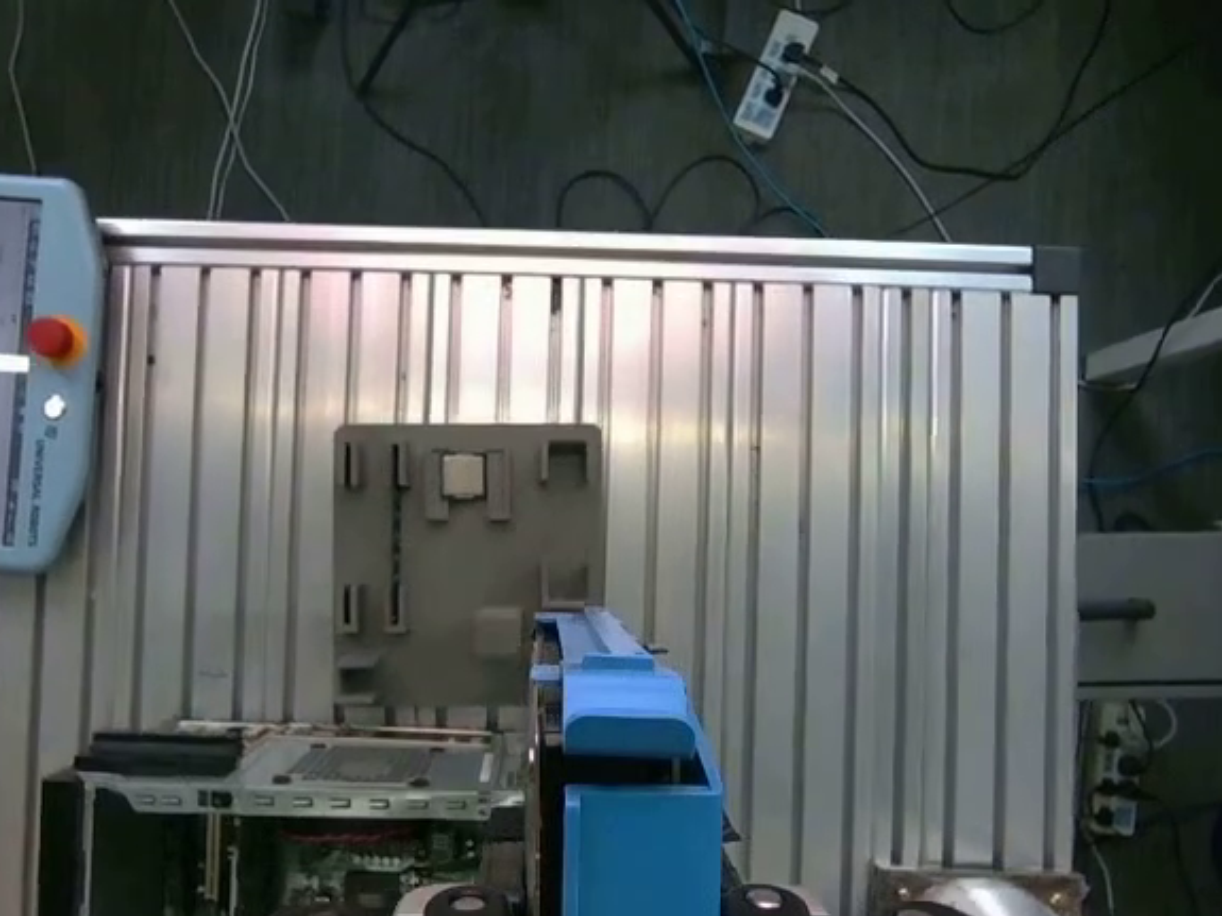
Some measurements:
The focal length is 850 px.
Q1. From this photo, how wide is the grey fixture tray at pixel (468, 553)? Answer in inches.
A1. 8.2 inches

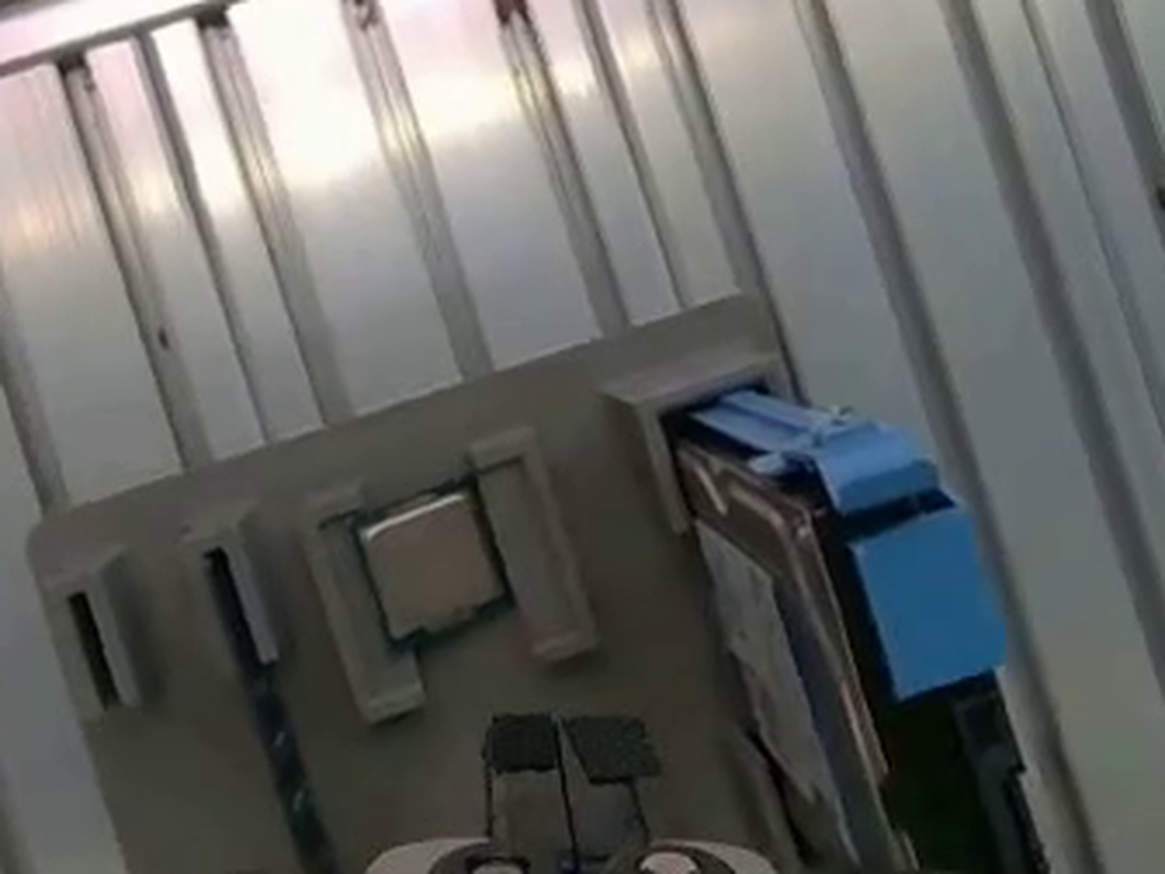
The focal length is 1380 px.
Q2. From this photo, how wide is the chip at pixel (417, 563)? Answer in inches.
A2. 1.3 inches

